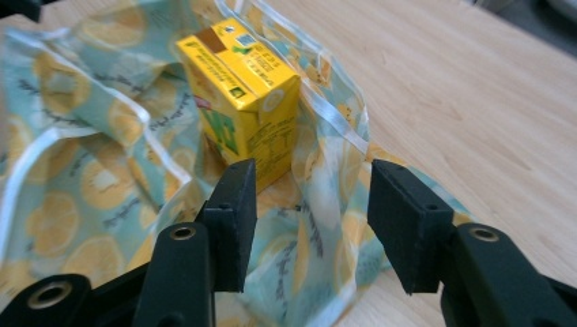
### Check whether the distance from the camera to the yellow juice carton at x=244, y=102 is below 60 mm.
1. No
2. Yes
1

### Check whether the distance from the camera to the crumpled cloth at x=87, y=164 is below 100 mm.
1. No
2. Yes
1

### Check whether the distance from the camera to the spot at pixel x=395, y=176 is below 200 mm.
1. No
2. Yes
2

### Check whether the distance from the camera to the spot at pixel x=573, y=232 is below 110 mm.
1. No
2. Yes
1

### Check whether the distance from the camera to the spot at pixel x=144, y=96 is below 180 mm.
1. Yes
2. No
2

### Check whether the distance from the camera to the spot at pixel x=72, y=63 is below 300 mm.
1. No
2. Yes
2

